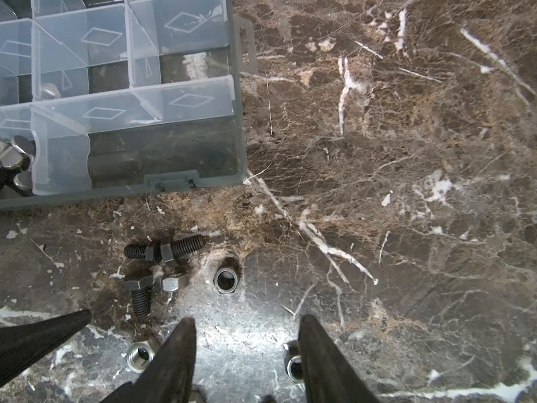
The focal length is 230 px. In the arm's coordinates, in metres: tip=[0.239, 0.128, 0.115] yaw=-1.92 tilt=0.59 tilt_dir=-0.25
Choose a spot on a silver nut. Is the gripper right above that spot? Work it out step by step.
Silver nut: at (142, 351)
Where the gripper would land: (257, 276)
Error right in the picture: about -0.101 m
Error up in the picture: about -0.060 m
Picture right, in the arm's axes = (cos(yaw), sin(yaw)) = (cos(-1.92), sin(-1.92)) = (-0.342, -0.940)
Picture up, in the arm's axes = (-sin(yaw), cos(yaw)) = (0.940, -0.342)
Move = error right * picture right + error up * picture up = -0.101 * (-0.342, -0.940) + (-0.060) * (0.940, -0.342) = (-0.022, 0.115) m
Target = tip + move = (0.239, 0.128) + (-0.022, 0.115) = (0.217, 0.243) m
Length of the move = sqrt((-0.022)^2 + 0.115^2) = 0.117 m
Lined up (within 0.02 m)? 0.117 >= 0.02, so no
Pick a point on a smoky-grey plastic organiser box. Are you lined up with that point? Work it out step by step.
Smoky-grey plastic organiser box: at (146, 135)
Where the gripper would land: (257, 276)
Error right in the picture: about -0.106 m
Error up in the picture: about 0.122 m
Picture right, in the arm's axes = (cos(yaw), sin(yaw)) = (cos(-1.92), sin(-1.92)) = (-0.342, -0.940)
Picture up, in the arm's axes = (-sin(yaw), cos(yaw)) = (0.940, -0.342)
Move = error right * picture right + error up * picture up = -0.106 * (-0.342, -0.940) + 0.122 * (0.940, -0.342) = (0.151, 0.058) m
Target = tip + move = (0.239, 0.128) + (0.151, 0.058) = (0.390, 0.186) m
Length of the move = sqrt(0.151^2 + 0.058^2) = 0.162 m
Lined up (within 0.02 m)? 0.162 >= 0.02, so no
